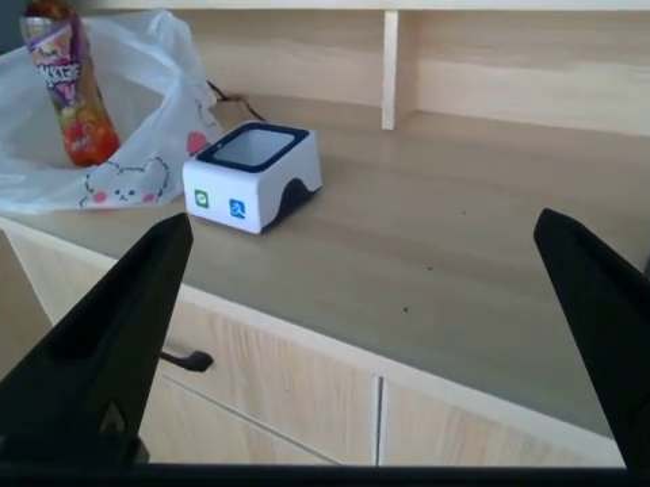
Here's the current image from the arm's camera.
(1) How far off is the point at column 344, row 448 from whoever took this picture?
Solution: 34.8 cm
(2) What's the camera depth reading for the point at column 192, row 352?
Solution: 39.7 cm
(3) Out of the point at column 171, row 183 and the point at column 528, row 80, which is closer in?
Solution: the point at column 171, row 183
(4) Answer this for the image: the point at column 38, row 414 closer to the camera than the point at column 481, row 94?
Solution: yes
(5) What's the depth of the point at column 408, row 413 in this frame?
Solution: 28.2 cm
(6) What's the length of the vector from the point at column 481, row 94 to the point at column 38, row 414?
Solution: 68.1 cm
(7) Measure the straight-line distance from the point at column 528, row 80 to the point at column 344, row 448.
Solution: 52.9 cm
